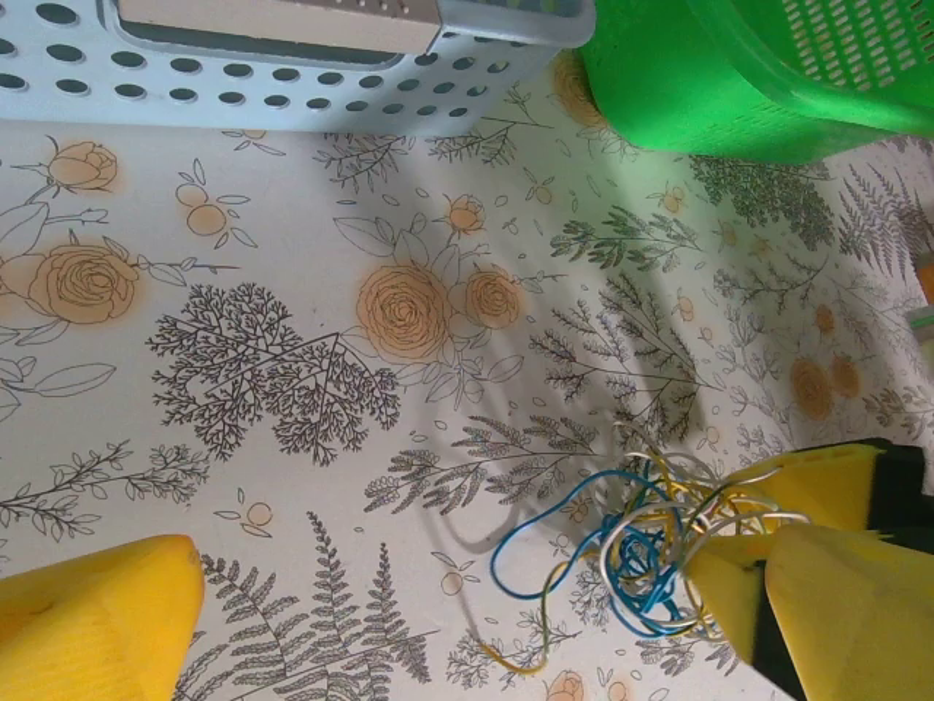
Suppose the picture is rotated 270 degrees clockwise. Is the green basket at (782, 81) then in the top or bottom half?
Top
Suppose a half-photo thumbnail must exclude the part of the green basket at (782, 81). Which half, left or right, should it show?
Left
